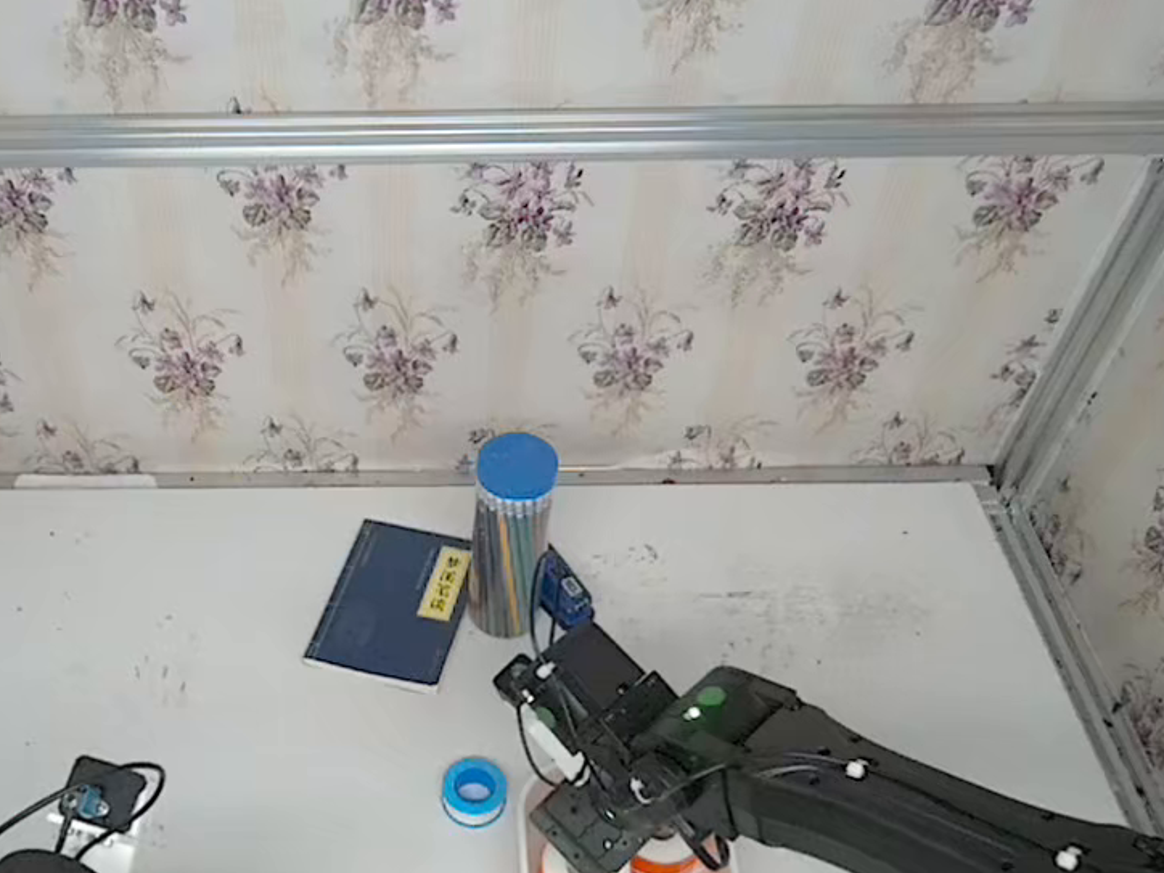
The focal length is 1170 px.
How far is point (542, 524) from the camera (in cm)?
99.9
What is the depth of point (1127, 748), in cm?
108.8
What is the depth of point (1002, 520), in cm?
124.2
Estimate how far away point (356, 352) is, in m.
1.165
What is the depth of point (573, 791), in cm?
78.4
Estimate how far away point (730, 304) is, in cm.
113.7
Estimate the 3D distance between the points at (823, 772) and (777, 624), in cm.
57.3
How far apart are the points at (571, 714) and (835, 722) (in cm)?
15.3
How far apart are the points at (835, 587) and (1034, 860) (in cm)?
68.3
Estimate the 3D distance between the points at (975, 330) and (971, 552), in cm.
22.1
